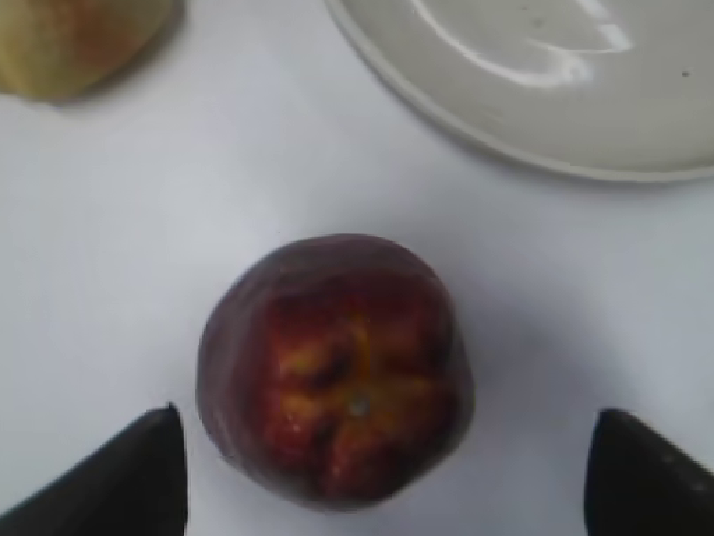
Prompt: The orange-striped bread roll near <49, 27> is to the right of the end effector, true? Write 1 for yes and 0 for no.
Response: 0

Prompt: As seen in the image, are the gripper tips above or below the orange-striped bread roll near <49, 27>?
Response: The gripper tips appear below the orange-striped bread roll near <49, 27> in the image.

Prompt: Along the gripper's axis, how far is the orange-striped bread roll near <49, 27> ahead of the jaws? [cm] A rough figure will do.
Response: 7 cm forward.

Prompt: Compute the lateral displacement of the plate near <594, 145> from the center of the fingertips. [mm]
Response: 63 mm to the right, approximately.

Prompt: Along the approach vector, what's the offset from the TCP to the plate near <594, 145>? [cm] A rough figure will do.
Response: Looks like 10 cm.

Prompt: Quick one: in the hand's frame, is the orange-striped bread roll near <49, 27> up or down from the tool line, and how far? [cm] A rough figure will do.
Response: Move the gripper 7 cm up.

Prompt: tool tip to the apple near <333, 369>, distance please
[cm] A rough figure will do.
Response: Around 2 cm, I'd say.

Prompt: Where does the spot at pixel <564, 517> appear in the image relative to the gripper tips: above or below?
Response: In the image, the spot at pixel <564, 517> is below the gripper tips.

